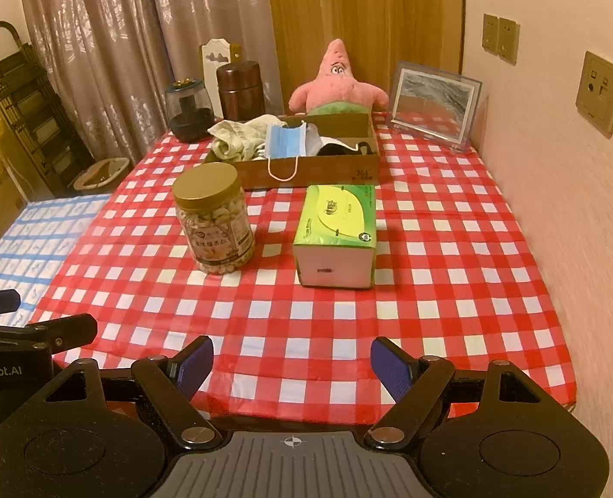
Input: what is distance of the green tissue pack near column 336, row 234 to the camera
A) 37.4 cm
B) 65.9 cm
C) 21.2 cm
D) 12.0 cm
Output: A
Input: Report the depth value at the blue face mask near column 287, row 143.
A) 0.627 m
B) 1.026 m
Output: A
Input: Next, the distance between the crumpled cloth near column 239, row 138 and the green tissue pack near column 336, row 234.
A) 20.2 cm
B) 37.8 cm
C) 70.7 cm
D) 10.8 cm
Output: B
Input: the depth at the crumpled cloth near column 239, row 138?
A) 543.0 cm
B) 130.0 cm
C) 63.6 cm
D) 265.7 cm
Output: C
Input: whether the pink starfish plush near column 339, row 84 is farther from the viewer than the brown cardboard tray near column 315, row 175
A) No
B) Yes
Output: B
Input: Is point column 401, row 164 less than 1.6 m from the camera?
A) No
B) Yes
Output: B
